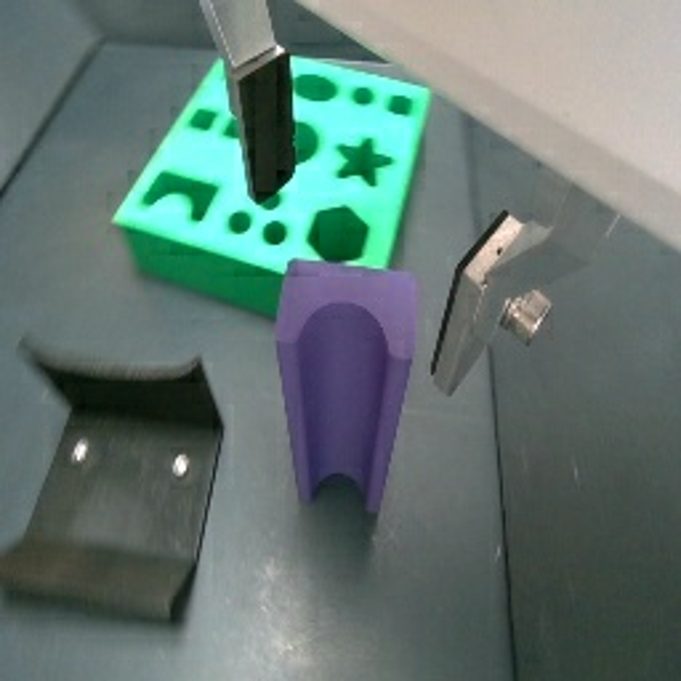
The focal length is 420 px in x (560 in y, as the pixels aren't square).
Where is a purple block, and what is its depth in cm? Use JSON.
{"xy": [347, 336], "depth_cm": 19.6}
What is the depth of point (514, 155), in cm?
40.1
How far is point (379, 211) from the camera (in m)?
0.352
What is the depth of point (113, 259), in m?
0.394
